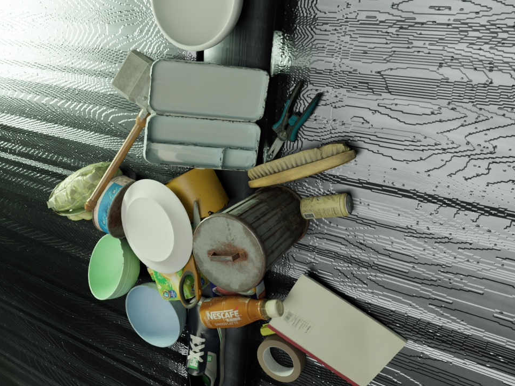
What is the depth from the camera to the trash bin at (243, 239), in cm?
83.3
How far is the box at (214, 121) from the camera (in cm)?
85.7
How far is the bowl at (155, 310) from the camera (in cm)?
111.2
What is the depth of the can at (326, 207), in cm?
83.7
